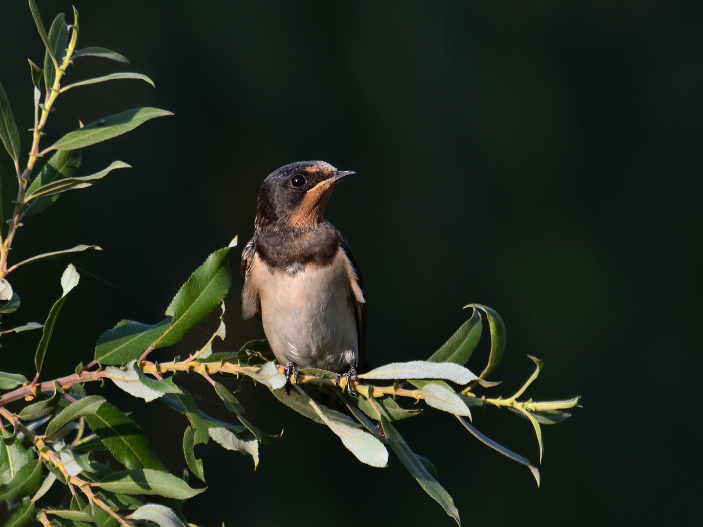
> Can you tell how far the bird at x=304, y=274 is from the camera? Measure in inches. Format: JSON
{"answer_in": 18}
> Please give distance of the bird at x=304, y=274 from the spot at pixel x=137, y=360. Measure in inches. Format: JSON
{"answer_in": 6}
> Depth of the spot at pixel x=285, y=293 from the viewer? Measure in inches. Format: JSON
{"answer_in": 18}
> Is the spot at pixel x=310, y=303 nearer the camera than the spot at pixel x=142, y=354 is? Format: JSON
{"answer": false}
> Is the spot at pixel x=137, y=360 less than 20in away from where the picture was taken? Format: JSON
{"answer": true}
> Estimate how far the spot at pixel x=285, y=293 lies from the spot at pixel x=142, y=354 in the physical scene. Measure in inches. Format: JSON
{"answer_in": 6}
